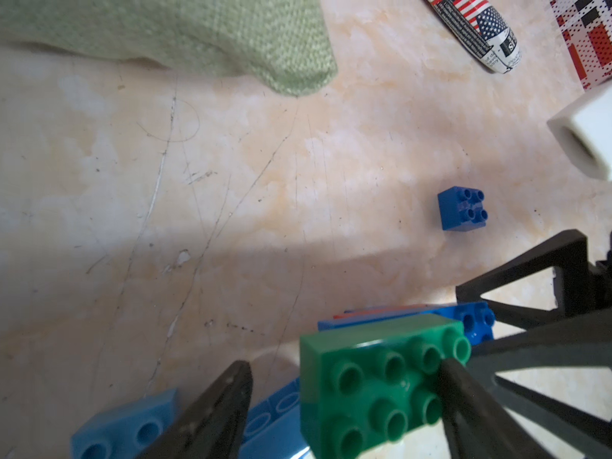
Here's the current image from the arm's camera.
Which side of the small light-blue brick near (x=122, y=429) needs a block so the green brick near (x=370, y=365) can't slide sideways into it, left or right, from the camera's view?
right
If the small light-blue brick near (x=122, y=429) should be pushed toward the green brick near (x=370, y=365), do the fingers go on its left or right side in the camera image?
left
